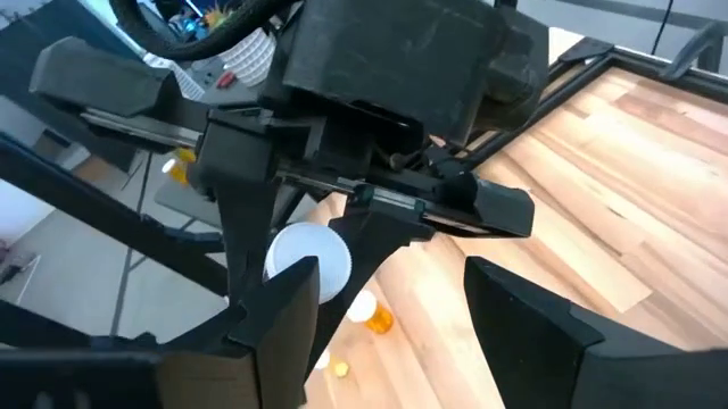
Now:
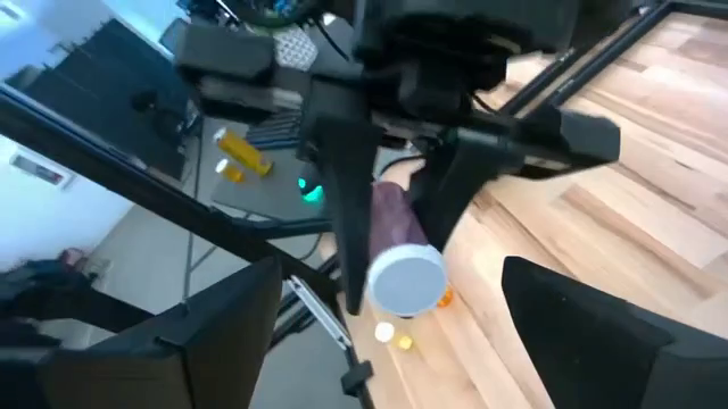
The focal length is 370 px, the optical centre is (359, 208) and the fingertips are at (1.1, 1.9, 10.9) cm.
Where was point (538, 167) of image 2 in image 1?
[459, 228]
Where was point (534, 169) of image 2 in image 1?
[456, 230]
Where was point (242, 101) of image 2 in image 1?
[134, 133]
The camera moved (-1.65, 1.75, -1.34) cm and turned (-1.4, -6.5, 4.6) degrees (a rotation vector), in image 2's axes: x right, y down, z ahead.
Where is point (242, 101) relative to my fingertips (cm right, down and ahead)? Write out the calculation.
Same point in image 1: (134, 133)
Lens distortion: small
Corrected for the turn = (134, 133) rotated by (1.4, 6.5, -4.6) degrees = (182, 144)
Shift in x = 182 − 242 = -60 px
Pixels from centre = 182 − 359 = -177 px
Depth = (focal length × move right − pixels from centre × move ahead) ÷ shift = (370 × (-1.65) − (-177) × (-1.34)) ÷ (-60) = (-610.5 − 237.18) ÷ (-60) = -847.68 ÷ (-60) = 14.1 cm
Right of the camera = (x − centre x) × depth ÷ focal length = (242 − 359) × 14.1 ÷ 370 = -4.5 cm
Down from the camera = (y − centre y) × depth ÷ focal length = (101 − 208) × 14.1 ÷ 370 = -4.1 cm
From the fingertips = (right, down, depth) − fingertips = (-4.5, -4.1, 14.1) − (1.1, 1.9, 10.9) = (-5.6, -6.0, 3.2) cm
Is that point where the fingertips would close? no
